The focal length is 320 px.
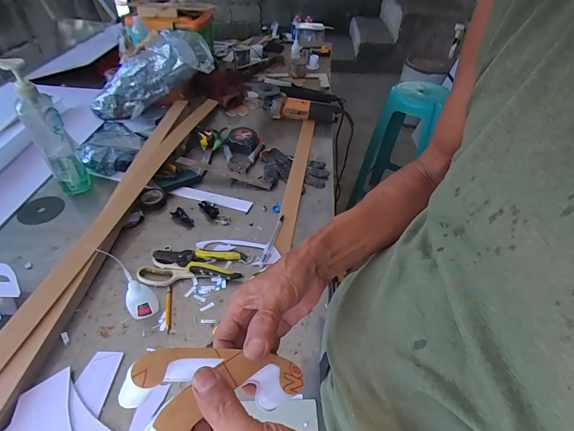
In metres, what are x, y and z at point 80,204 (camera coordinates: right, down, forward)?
(-0.476, -0.026, 0.727)

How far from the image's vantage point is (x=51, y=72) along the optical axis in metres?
1.13

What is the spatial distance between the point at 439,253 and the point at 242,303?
18.5cm

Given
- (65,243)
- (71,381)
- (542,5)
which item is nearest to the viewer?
(542,5)

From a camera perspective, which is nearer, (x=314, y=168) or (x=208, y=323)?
(x=208, y=323)

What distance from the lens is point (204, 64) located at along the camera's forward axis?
969 mm

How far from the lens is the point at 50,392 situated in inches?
17.28

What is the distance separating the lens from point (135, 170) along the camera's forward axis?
0.75m

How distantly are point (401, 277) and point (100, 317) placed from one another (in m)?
0.49

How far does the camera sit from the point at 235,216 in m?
0.71

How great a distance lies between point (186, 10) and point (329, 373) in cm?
133.3

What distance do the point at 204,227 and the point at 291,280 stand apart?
1.408ft

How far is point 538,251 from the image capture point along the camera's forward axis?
0.19m

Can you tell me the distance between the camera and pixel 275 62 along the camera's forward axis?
1361mm

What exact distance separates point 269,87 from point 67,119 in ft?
2.19

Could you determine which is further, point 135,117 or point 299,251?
point 135,117

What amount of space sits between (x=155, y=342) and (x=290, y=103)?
809mm

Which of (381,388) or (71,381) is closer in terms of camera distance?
(381,388)

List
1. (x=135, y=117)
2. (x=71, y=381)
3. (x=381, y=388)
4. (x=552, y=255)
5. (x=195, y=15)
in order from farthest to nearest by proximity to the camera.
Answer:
(x=195, y=15) → (x=135, y=117) → (x=71, y=381) → (x=381, y=388) → (x=552, y=255)

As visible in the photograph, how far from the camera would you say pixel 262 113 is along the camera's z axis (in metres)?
1.08

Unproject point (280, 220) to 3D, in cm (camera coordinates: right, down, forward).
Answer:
(-1.5, 1.1, 69.3)

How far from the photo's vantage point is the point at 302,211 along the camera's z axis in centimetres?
72.9

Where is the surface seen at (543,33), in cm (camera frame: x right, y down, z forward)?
(16.1, -11.4, 19.7)
